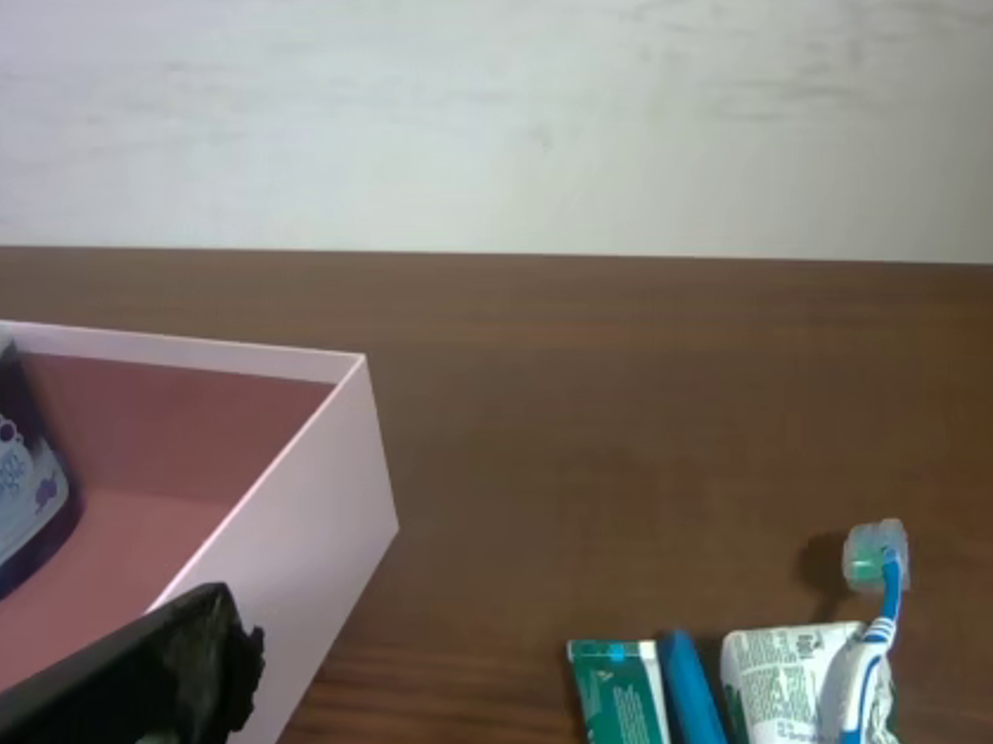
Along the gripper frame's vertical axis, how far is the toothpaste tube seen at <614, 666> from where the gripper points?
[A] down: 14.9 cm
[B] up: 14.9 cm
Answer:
A
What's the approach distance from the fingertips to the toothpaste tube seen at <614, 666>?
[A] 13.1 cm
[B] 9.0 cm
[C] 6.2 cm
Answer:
A
